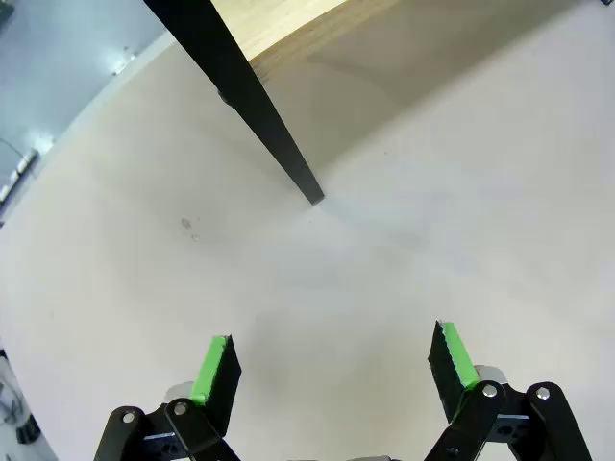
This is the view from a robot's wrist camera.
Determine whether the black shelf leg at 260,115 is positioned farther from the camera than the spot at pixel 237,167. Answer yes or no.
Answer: no
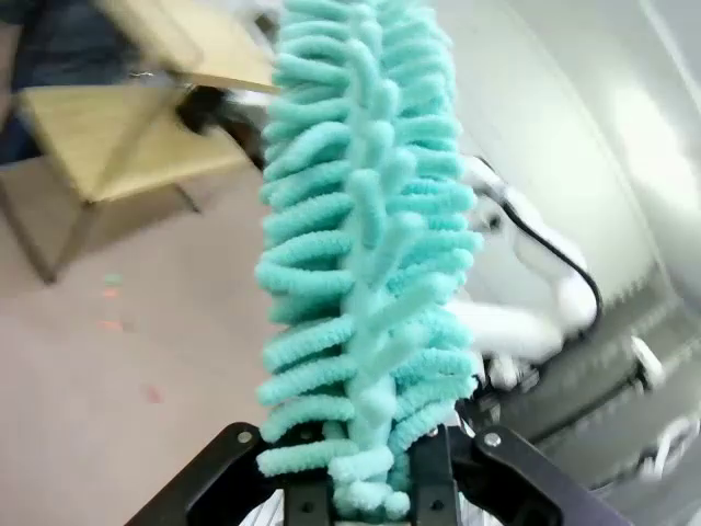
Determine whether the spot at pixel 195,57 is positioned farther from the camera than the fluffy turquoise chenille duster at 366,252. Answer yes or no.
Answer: yes
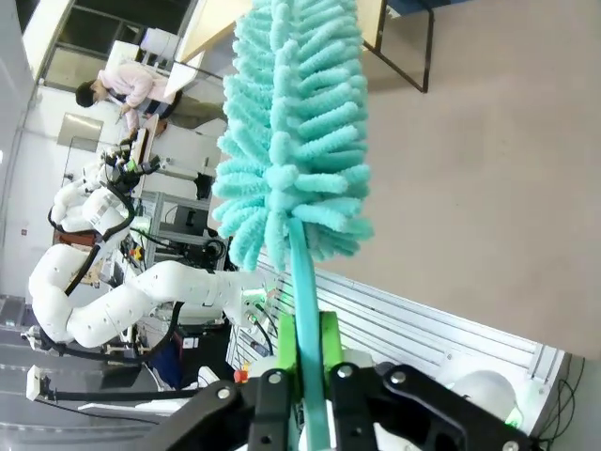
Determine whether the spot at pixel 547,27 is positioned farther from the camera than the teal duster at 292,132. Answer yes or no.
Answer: yes
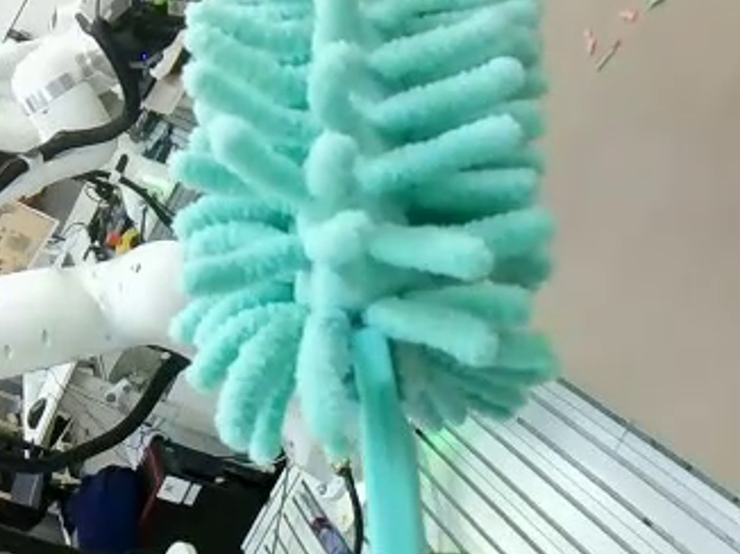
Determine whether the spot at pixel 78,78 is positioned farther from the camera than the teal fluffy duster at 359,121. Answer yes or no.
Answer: yes
